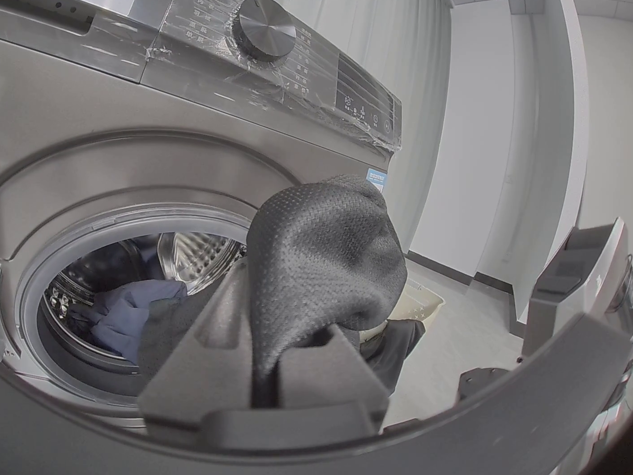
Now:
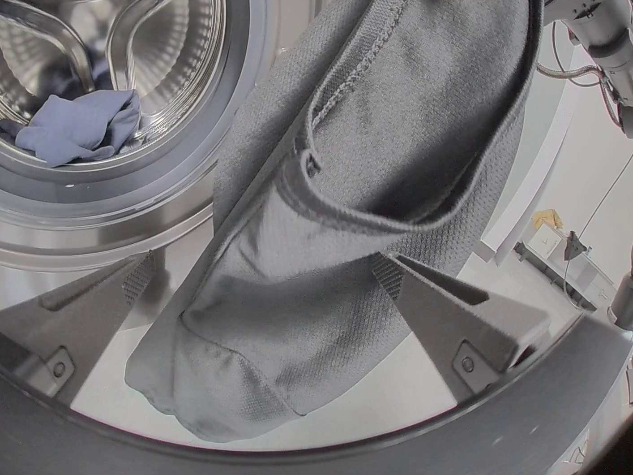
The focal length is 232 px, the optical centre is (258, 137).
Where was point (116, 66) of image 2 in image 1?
[163, 256]
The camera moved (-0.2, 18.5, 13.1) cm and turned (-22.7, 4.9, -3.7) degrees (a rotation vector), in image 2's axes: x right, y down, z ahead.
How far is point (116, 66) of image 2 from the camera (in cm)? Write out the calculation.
Match in image 1: (163, 256)
Lens distortion: too large to triangulate
Depth ≈ 37.5 cm
